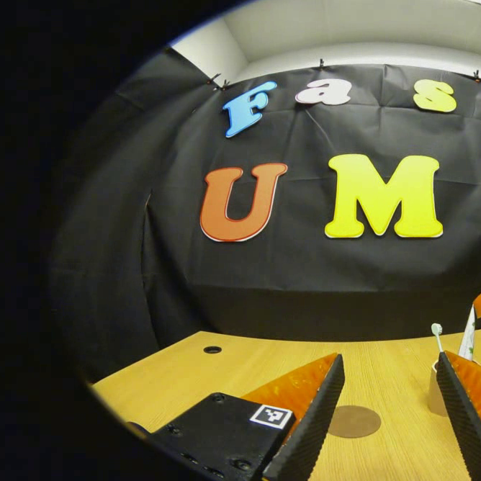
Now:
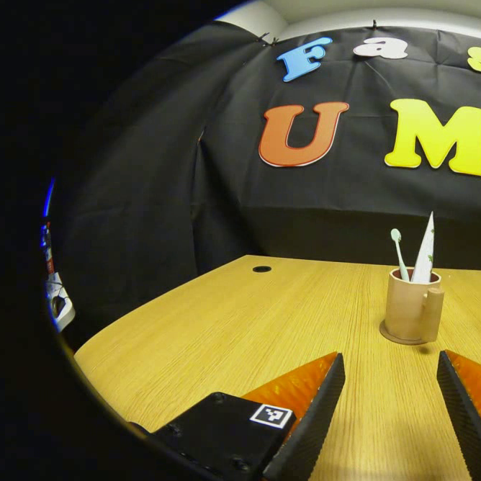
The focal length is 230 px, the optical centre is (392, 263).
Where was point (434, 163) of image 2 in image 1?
[378, 230]
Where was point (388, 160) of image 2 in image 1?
[329, 231]
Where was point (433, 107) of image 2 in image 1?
[374, 162]
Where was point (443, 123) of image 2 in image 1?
[385, 180]
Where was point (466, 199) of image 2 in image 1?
[416, 266]
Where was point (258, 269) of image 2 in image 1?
[208, 350]
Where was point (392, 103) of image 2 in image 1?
[331, 161]
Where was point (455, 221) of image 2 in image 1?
[407, 293]
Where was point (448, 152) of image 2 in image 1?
[393, 214]
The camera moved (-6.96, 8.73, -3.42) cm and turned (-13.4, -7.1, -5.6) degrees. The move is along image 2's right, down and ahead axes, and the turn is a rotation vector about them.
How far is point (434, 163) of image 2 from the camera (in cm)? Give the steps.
Same point in image 1: (378, 230)
Lens distortion: too large to triangulate
Depth by eye ≈ 61.4 cm
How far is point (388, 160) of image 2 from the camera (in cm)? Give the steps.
Same point in image 1: (329, 231)
Lens distortion: too large to triangulate
Depth by eye ≈ 60.3 cm
